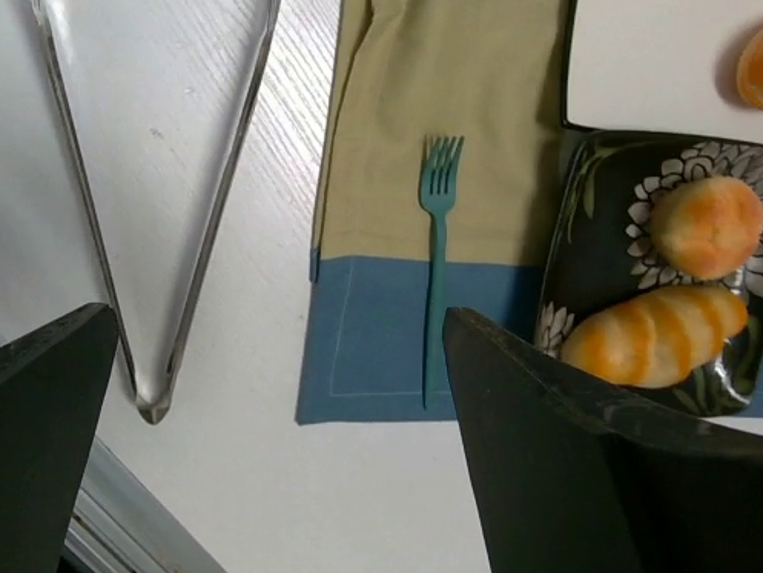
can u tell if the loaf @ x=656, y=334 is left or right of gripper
right
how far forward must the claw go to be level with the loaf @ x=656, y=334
0.119 meters
